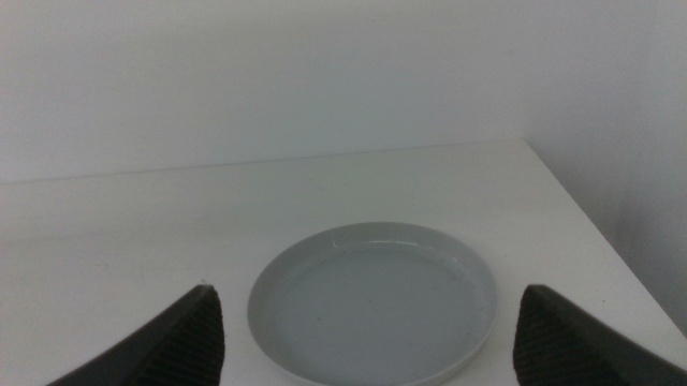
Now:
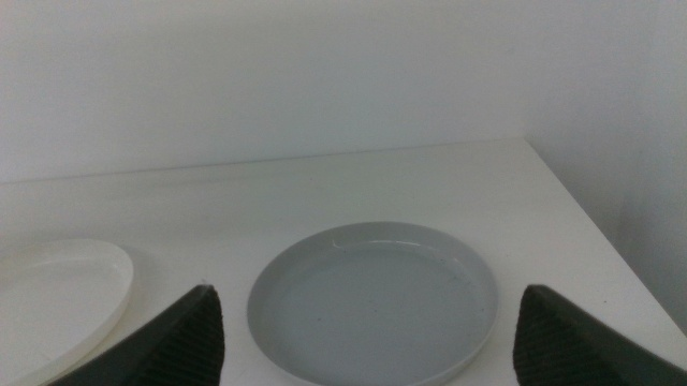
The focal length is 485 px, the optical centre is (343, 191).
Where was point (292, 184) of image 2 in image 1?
[292, 185]
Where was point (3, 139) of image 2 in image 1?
[4, 140]
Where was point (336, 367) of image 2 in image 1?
[336, 366]
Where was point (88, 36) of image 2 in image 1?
[89, 37]
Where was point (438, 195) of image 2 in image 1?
[438, 196]
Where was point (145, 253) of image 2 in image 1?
[145, 253]
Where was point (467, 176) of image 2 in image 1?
[467, 177]
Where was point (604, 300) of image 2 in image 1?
[603, 300]
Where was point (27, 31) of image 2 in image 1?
[28, 32]
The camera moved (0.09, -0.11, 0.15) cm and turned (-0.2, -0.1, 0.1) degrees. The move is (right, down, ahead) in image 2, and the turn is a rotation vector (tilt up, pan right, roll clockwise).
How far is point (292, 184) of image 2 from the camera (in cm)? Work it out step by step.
Match in image 1: (292, 185)
Lens distortion: small
Corrected for the turn = (292, 185) rotated by (0.2, 0.1, -0.1) degrees = (293, 183)
Shift in x = 293 - 292 = 1 px, too small to triangulate
Depth ≈ 57.2 cm
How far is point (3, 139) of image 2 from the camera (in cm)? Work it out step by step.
Match in image 1: (4, 140)
Lens distortion: small
Corrected for the turn = (4, 140) rotated by (0.2, 0.1, -0.1) degrees = (5, 139)
Shift in x = 5 - 3 = 2 px, too small to triangulate
Depth ≈ 64.5 cm
